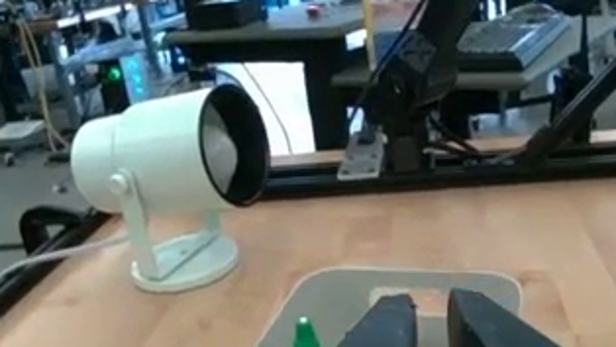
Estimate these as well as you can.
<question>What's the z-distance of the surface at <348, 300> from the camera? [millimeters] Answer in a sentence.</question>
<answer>In this image, the depth of the surface at <348, 300> is roughly 414 millimeters.</answer>
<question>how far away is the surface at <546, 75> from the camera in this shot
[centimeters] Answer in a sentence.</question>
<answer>From the lens, the surface at <546, 75> is about 96 centimeters away.</answer>
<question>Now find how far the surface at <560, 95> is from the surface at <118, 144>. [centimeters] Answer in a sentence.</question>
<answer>As the crow flies, the surface at <118, 144> to the surface at <560, 95> is 53 centimeters.</answer>
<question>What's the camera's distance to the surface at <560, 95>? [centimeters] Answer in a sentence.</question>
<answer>In camera coordinates, the surface at <560, 95> has a depth of 78 centimeters.</answer>
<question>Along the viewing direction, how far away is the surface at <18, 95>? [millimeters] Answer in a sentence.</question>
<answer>Measured from the camera, the surface at <18, 95> is 4484 millimeters away.</answer>
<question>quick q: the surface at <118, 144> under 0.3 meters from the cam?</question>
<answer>no</answer>
